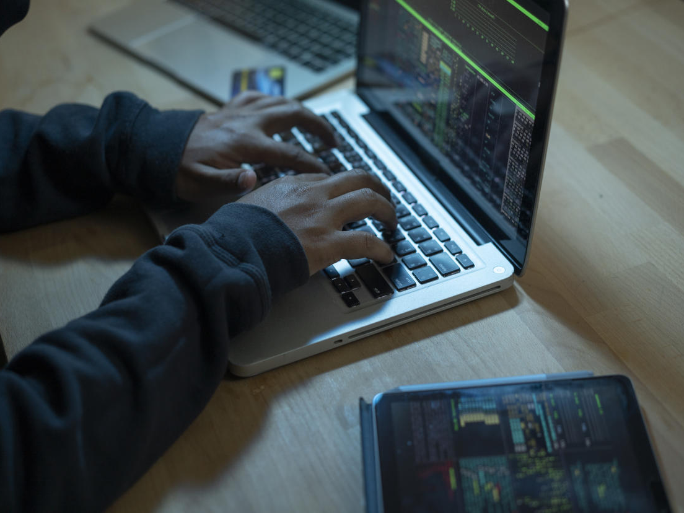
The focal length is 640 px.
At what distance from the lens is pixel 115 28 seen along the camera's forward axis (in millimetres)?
1082

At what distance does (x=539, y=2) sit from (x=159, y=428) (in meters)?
0.49

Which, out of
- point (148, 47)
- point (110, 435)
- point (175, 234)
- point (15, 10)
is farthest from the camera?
point (148, 47)

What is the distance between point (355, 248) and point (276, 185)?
4.6 inches

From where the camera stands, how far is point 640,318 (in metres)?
0.66

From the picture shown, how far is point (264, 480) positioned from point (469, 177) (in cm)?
40

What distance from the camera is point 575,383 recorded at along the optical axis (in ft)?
1.87

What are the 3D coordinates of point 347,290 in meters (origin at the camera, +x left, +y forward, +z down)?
(-0.01, 0.66, 0.04)

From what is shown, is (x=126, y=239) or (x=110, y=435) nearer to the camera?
(x=110, y=435)

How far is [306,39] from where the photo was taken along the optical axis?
105 centimetres

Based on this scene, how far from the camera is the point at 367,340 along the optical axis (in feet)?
2.15

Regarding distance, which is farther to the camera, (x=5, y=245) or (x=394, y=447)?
(x=5, y=245)

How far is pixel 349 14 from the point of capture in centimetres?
108

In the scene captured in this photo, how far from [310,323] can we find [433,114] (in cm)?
31

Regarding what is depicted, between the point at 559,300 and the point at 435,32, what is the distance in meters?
0.33

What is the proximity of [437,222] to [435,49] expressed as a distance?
7.9 inches

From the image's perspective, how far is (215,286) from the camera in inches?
22.2

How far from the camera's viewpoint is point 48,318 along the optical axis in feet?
2.23

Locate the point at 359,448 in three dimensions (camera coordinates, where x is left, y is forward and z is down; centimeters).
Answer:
(-2, 57, 17)

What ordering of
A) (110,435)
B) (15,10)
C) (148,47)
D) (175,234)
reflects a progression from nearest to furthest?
(110,435)
(175,234)
(15,10)
(148,47)

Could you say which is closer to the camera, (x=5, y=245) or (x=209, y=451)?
(x=209, y=451)

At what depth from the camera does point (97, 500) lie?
1.69ft

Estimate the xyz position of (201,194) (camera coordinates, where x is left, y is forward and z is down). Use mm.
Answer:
(168, 762, -74)
